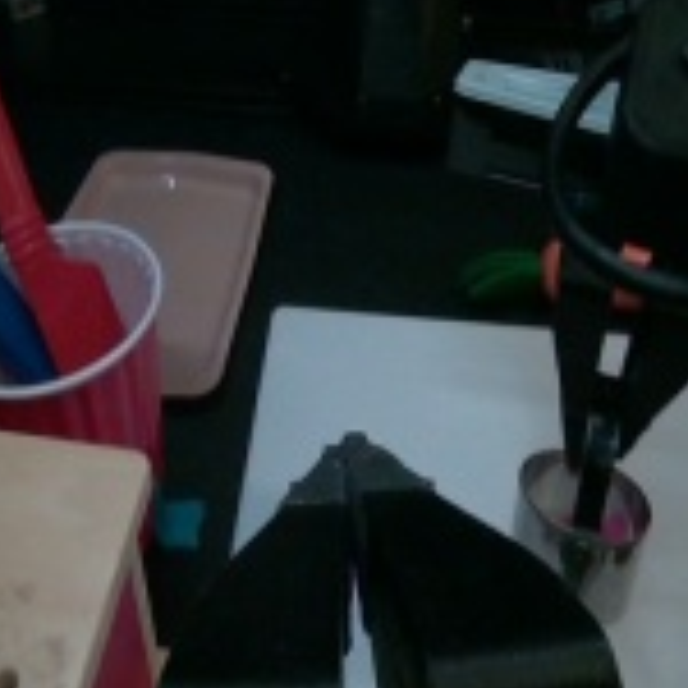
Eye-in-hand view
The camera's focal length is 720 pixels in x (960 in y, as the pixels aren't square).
Of the spot at (167, 373) and the spot at (66, 240), the one farther from the camera is the spot at (167, 373).
Measured from the camera, the red cup near (94, 405) is 28 cm away.
The spot at (227, 415) and the red cup near (94, 405) are 14 cm apart.
In camera coordinates, the spot at (410, 337) has a depth of 46 cm.
The spot at (227, 415) has a depth from the camera of 42 cm.
